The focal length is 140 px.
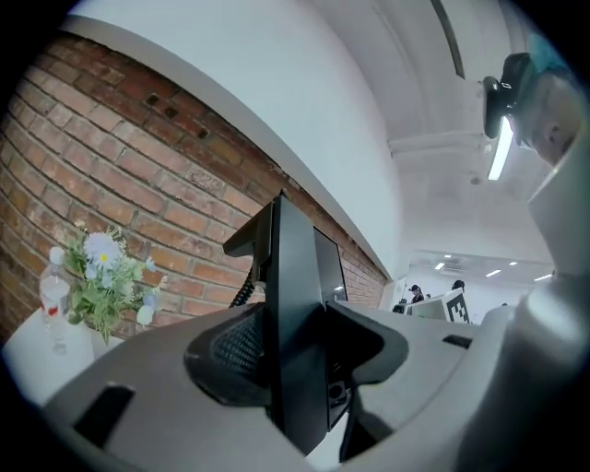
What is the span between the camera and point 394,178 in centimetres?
149.2

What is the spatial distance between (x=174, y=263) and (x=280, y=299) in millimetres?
379

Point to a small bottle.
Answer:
[53,294]

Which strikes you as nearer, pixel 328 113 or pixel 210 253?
pixel 210 253

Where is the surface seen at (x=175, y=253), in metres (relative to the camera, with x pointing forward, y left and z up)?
(0.296, 0.312, -0.048)

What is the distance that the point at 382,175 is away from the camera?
3.496 ft

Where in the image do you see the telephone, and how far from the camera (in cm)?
(295,314), 7.9 cm

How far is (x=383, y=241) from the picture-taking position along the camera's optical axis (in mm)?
1173

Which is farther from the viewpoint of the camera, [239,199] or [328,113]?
[328,113]

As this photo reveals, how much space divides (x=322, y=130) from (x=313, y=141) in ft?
0.297

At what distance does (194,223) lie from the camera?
0.328 m

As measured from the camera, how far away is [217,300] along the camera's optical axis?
375 mm

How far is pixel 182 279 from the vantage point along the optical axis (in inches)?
12.14

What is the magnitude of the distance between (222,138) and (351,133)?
25.69 inches

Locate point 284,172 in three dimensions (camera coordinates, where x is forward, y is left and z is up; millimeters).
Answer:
(523, 44, 245)

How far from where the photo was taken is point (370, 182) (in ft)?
2.719

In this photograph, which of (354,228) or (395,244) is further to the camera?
(395,244)

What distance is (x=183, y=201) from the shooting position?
11.94 inches

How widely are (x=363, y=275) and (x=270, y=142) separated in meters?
1.351
